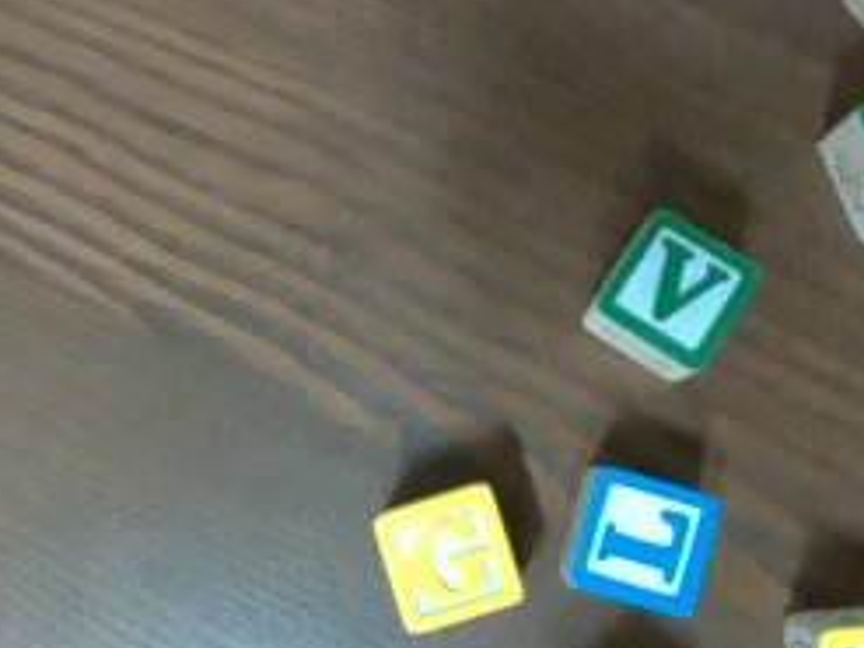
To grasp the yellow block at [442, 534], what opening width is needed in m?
roughly 0.030m
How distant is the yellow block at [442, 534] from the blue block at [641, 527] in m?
roughly 0.048m
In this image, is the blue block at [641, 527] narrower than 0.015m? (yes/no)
no
